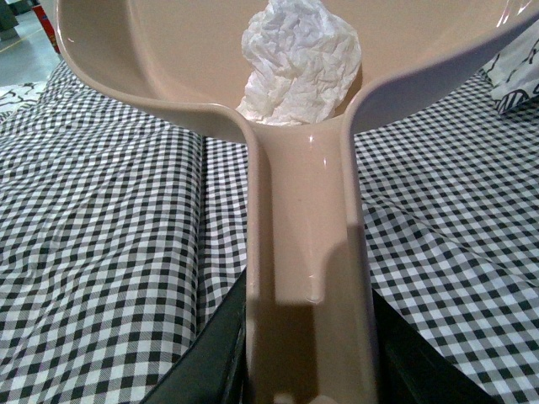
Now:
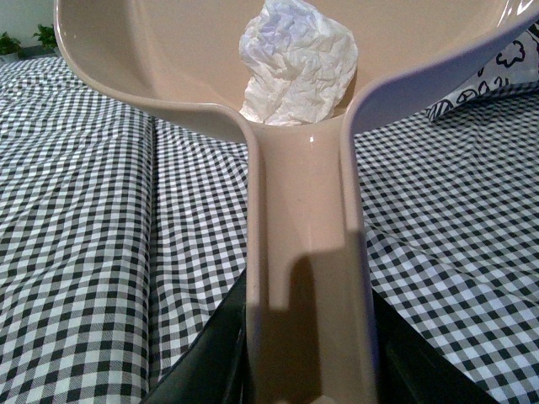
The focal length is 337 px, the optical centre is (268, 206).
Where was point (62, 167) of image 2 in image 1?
[118, 157]
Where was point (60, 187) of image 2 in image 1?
[116, 177]
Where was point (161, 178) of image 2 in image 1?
[210, 170]
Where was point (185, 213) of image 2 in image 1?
[233, 206]
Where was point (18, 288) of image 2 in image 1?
[78, 273]
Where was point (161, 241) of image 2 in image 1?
[209, 234]
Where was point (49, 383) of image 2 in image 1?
[105, 368]
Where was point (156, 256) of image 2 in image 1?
[204, 248]
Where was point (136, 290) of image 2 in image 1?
[185, 283]
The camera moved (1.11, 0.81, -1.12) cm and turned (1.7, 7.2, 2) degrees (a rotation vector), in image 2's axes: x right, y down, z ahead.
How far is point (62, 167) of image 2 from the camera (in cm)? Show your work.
In image 1: (118, 157)
Lens distortion: small
With the camera's turn undone = (118, 157) rotated by (-1.7, -7.2, -2) degrees = (63, 171)
Disparity in y = 171 - 167 = 4 px, too small to triangulate
Depth ≈ 60.4 cm
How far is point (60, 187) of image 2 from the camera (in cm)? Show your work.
In image 1: (116, 177)
Lens distortion: small
With the camera's turn undone = (116, 177) rotated by (-1.7, -7.2, -2) degrees = (61, 192)
Disparity in y = 192 - 187 = 5 px, too small to triangulate
Depth ≈ 54.9 cm
